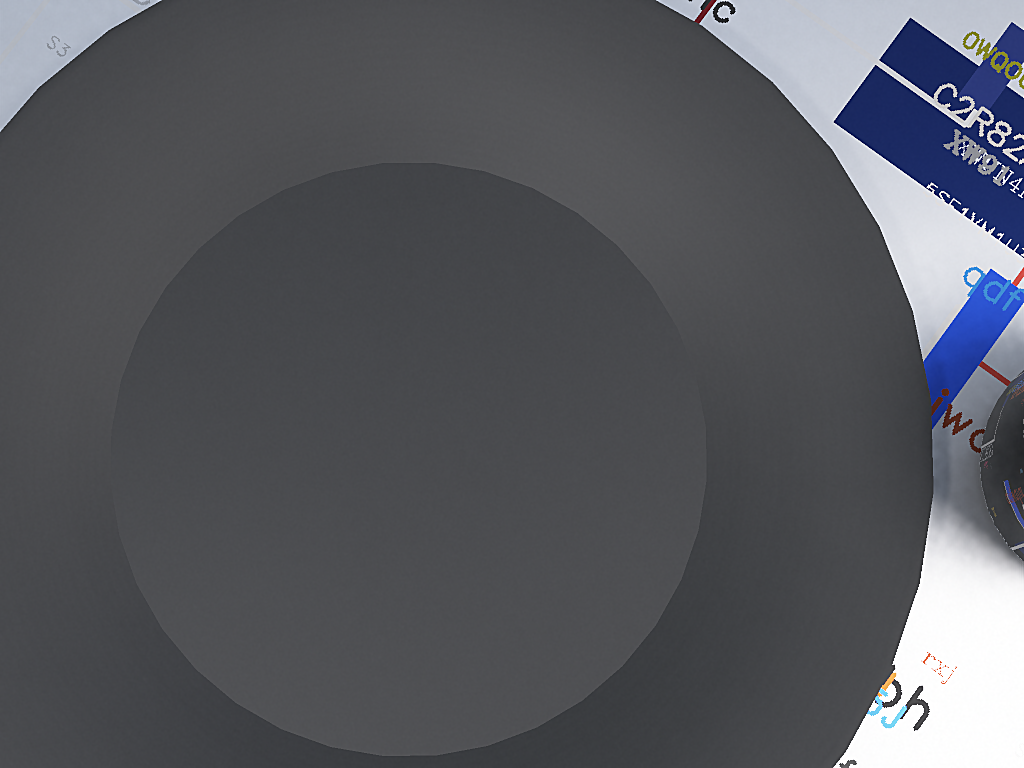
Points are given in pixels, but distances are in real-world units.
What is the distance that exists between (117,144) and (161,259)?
0.032 meters

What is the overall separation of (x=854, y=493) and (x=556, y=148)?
0.118m

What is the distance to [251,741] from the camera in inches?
26.67

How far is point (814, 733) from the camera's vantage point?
0.667m

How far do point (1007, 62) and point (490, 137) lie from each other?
13.9cm

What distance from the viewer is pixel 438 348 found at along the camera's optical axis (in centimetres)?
69.2

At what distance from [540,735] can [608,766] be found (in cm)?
1.9

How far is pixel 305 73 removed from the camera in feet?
2.275

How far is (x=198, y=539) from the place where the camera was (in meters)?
0.686

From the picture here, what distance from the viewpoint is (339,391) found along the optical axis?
2.265 ft

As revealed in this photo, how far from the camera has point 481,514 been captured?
0.686 metres

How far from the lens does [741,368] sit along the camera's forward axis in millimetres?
687

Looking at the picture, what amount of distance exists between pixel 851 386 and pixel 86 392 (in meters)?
0.197

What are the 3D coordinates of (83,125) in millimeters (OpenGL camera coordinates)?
(-111, 67, -688)

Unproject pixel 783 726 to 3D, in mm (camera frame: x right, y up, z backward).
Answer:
(68, -86, -669)

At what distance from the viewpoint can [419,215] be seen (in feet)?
2.284

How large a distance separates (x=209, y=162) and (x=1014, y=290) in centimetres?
21.3

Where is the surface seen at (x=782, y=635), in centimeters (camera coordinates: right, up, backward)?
(6.9, -6.4, -67.4)
